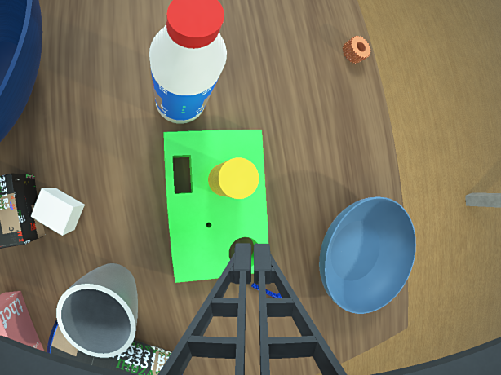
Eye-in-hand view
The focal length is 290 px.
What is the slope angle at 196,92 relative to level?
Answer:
90°
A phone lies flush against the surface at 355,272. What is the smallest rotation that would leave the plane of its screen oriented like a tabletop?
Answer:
0°
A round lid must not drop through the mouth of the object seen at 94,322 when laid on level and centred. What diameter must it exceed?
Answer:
5.5 centimetres
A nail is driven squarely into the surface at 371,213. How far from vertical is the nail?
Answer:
32°
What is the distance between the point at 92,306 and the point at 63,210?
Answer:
9.4 centimetres
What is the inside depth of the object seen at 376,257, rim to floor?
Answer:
3.8 centimetres
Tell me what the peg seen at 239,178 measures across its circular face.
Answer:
3.1 centimetres
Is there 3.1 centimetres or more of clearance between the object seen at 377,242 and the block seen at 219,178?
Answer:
yep
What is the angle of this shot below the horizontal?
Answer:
74°
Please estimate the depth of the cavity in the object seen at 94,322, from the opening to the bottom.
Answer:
8.8 centimetres
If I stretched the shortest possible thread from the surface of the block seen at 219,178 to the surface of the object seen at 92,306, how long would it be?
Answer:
3.8 centimetres
